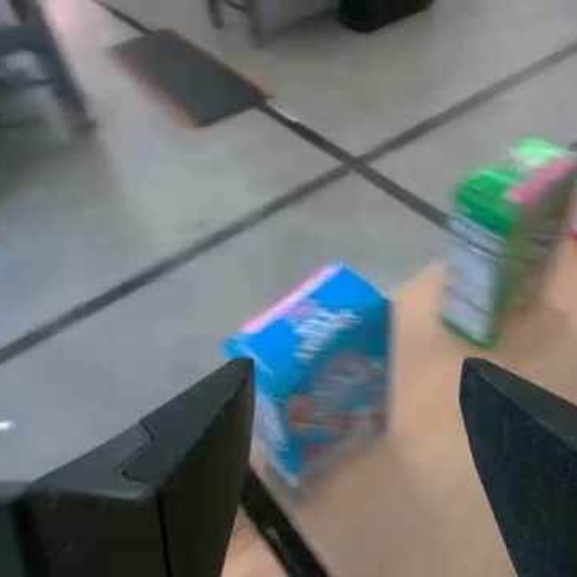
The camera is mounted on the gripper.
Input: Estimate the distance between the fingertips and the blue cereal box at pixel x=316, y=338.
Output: My estimate: 11.6 cm.
